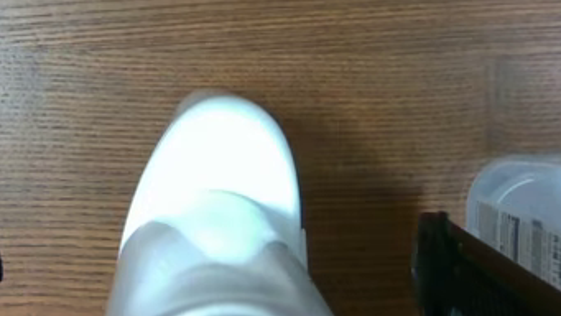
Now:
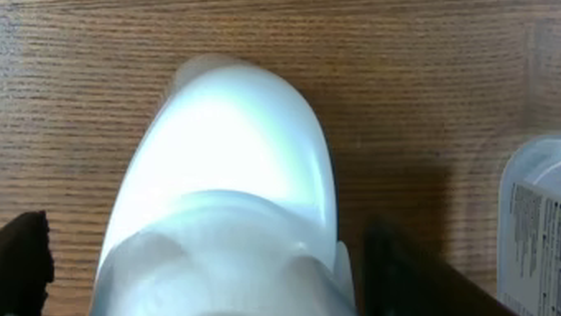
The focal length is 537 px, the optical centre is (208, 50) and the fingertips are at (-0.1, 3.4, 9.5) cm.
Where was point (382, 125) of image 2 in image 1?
[360, 150]
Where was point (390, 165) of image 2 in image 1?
[368, 186]
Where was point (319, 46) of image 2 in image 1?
[304, 81]
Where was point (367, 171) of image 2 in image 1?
[347, 192]
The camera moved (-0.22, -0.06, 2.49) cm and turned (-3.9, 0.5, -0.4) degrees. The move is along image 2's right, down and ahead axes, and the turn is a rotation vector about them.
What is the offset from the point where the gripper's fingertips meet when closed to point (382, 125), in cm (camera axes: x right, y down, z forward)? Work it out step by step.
Same point in image 1: (360, 150)
Lens distortion: small
Corrected for the turn = (360, 150) rotated by (3.9, -0.5, 0.4) degrees = (353, 113)
Disparity in x = 353 - 382 = -29 px
Pixels from centre = 353 - 208 = 145 px
Depth = (focal length * move right - pixels from centre * move ahead) / disparity = (537 * (-0.22) - 145 * 2.49) / (-29) = (-118.14 - 361.05) / (-29) = -479.19 / (-29) = 16.5 cm
Right of the camera = (x - centre x) * depth / focal length = (382 - 208) * 16.5 / 537 = 5.3 cm
Down from the camera = (y - centre y) * depth / focal length = (125 - 50) * 16.5 / 537 = 2.3 cm
Offset = (right, down, depth) - fingertips = (5.3, 2.3, 16.5) - (-0.1, 3.4, 9.5) = (5.4, -1.1, 7.0) cm
Between the fingers? no
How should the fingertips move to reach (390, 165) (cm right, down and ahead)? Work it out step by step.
Same point in image 1: (368, 186)
Lens distortion: small
Corrected for the turn = (368, 186) rotated by (3.9, -0.5, 0.4) degrees = (360, 148)
Disparity in x = 360 - 390 = -30 px
Pixels from centre = 360 - 208 = 152 px
Depth = (focal length * move right - pixels from centre * move ahead) / disparity = (537 * (-0.22) - 152 * 2.49) / (-30) = (-118.14 - 378.48) / (-30) = -496.62 / (-30) = 16.6 cm
Right of the camera = (x - centre x) * depth / focal length = (390 - 208) * 16.6 / 537 = 5.6 cm
Down from the camera = (y - centre y) * depth / focal length = (165 - 50) * 16.6 / 537 = 3.6 cm
Offset = (right, down, depth) - fingertips = (5.6, 3.6, 16.6) - (-0.1, 3.4, 9.5) = (5.7, 0.2, 7.1) cm
Between the fingers? no
